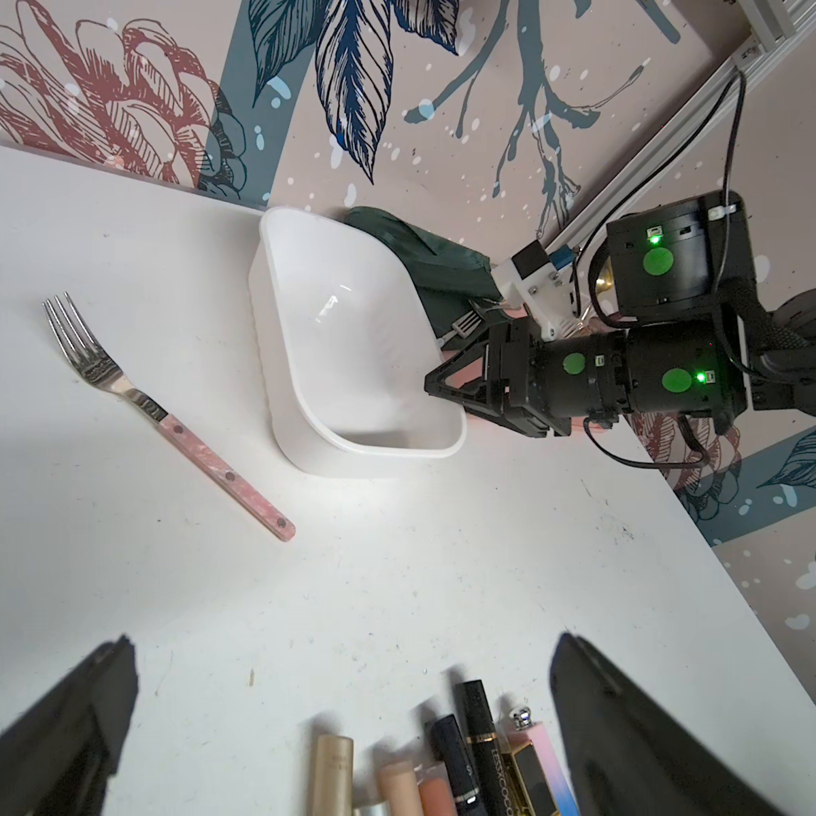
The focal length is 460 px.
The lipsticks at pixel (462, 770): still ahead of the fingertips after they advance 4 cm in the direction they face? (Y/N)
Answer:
Y
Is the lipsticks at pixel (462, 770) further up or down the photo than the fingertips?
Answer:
Down
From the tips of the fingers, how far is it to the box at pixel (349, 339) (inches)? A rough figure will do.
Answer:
15 in
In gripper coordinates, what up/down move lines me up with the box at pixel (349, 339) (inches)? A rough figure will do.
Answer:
Down by 3 in
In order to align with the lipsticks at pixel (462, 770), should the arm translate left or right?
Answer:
Right
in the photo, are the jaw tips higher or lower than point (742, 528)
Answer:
Lower
